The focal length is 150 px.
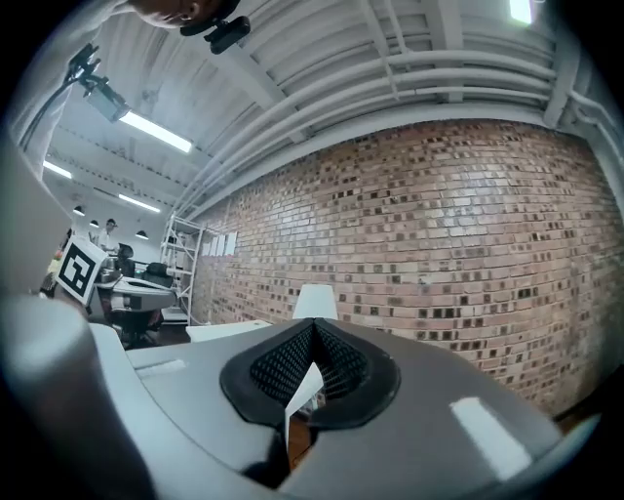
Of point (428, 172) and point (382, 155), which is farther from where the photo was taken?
point (382, 155)

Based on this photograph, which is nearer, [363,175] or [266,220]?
[363,175]

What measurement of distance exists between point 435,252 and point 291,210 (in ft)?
3.709

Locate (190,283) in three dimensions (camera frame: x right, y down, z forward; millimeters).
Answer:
(-2214, 680, 2153)

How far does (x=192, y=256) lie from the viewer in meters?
2.367

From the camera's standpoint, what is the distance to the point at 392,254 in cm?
78.9

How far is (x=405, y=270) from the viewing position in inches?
28.80

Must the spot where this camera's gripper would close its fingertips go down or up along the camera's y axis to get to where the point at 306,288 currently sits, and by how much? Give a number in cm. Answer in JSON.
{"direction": "down", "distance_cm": 14.4}

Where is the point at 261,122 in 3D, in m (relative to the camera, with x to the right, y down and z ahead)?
(-0.519, -1.237, 1.175)

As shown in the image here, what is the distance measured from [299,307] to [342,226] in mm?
608

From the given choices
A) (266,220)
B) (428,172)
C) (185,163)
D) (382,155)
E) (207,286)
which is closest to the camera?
(428,172)

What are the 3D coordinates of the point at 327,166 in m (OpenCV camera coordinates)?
(0.121, -0.709, 1.217)

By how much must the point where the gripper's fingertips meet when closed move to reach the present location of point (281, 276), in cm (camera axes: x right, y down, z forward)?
(-25.5, 19.8, 105.9)

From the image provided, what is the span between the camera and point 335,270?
943 millimetres

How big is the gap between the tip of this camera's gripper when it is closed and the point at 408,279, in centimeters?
81.0

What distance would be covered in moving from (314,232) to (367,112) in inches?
59.96

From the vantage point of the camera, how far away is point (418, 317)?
63.2cm

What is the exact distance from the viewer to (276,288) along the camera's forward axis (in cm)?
116.4

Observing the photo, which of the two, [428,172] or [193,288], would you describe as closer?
[428,172]

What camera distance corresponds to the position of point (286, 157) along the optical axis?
1.579 m

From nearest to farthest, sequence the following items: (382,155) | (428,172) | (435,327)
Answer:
(435,327)
(428,172)
(382,155)

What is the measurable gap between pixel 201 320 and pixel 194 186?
8.552ft

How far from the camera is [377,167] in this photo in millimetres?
965

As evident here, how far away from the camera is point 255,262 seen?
4.518ft

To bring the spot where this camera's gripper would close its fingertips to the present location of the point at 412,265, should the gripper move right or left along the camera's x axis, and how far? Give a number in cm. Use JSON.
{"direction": "right", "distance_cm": 55.4}

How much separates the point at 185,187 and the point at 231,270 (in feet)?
10.427

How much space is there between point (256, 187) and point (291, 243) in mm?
1046
